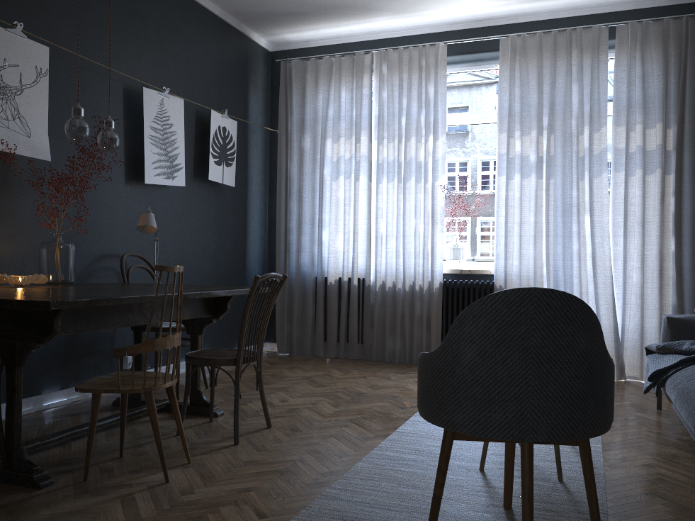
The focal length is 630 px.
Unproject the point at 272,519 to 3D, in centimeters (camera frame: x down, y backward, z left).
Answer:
(88, -212, 25)

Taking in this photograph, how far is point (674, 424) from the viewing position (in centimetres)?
350

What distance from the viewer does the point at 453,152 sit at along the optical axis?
18.9 feet

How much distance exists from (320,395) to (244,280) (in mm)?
1984

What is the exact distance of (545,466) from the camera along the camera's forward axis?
272 cm

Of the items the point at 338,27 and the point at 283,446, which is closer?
the point at 283,446

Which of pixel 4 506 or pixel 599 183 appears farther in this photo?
pixel 599 183

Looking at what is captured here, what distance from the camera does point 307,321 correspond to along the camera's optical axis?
230 inches

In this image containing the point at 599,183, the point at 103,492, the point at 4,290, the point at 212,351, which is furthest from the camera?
the point at 599,183

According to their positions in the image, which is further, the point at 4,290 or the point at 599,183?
the point at 599,183

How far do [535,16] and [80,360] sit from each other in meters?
4.44

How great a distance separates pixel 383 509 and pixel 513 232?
341 cm

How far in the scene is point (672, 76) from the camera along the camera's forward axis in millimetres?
4791

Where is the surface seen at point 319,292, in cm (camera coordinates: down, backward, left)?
(29, -580, 26)

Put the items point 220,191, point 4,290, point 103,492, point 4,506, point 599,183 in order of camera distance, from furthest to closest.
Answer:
point 220,191 → point 599,183 → point 4,290 → point 103,492 → point 4,506

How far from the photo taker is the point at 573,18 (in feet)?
17.1

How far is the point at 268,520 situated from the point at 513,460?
87 centimetres

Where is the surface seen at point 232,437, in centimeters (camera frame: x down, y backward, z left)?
(88, -309, 57)

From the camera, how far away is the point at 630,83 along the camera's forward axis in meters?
4.85

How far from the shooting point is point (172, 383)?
8.44ft

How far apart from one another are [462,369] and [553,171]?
3.57 metres

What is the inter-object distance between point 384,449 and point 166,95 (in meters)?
3.01

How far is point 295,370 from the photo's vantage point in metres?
5.07
